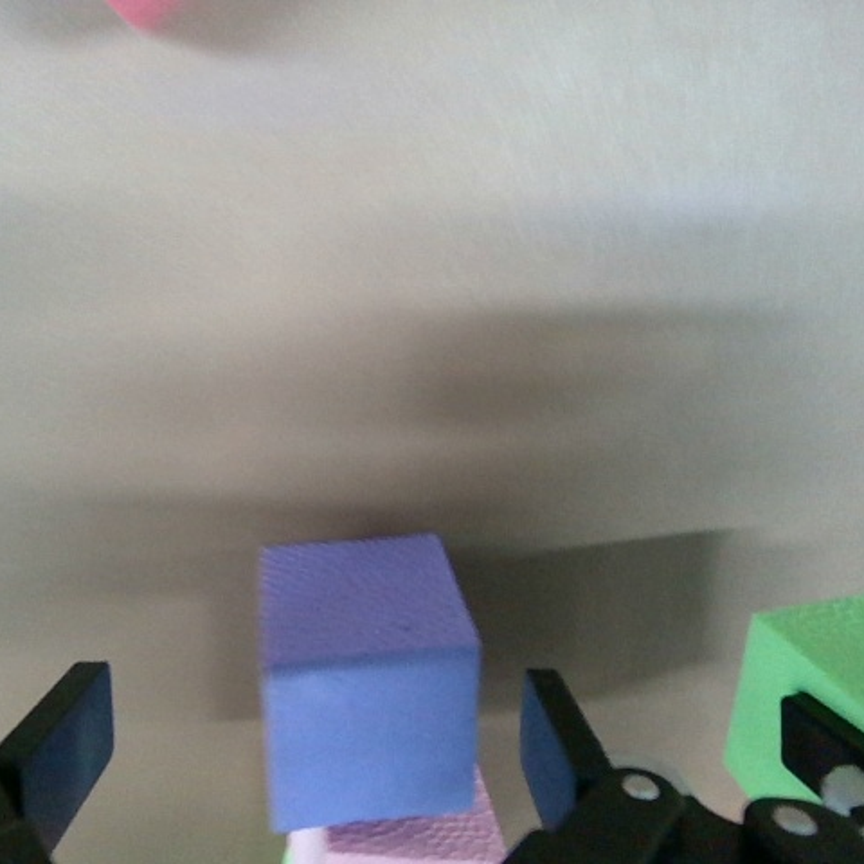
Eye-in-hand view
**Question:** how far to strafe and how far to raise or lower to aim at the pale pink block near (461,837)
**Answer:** 4.1 cm right and 6.3 cm down in the tool frame.

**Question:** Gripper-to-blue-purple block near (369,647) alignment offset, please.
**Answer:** Jog 1.2 cm right and 0.9 cm up.

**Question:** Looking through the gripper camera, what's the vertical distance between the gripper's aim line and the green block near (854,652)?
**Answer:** Target offset 1.2 cm up.

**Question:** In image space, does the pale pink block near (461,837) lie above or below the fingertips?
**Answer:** The pale pink block near (461,837) appears below the fingertips in the image.

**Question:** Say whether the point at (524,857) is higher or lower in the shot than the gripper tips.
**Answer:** The point at (524,857) is lower in the shot.

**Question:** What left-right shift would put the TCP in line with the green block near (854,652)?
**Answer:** It's 12.6 cm right.

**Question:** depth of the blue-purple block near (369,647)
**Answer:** 17.6 cm from the camera.

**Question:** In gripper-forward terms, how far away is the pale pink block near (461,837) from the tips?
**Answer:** I'd say 4.1 cm.

